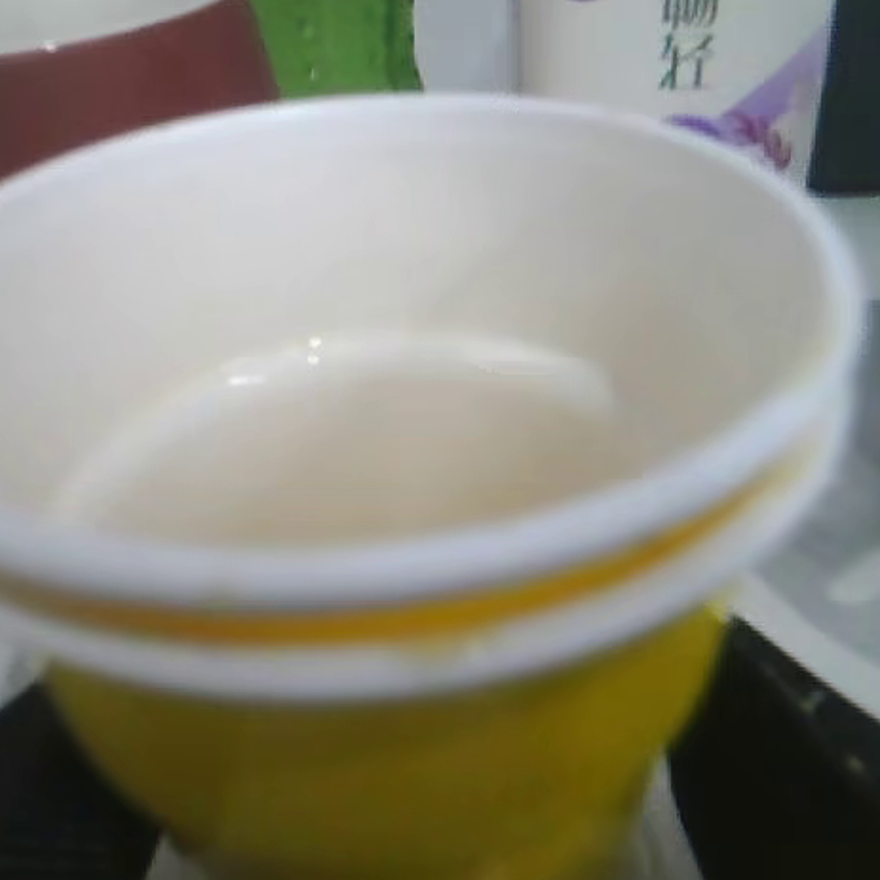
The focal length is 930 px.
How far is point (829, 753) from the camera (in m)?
0.082
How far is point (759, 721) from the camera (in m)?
0.092
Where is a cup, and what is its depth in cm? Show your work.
Position in the image: (730, 67)
Endpoints: (521, 86), (820, 86)
Apparent size = 820 − 521 = 299 px
Actual size ≈ 5.3 cm
Distance from the camera = focal length × actual size ÷ apparent size = 930 × 5.3 ÷ 299 = 16.5 cm
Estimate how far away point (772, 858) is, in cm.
8.9
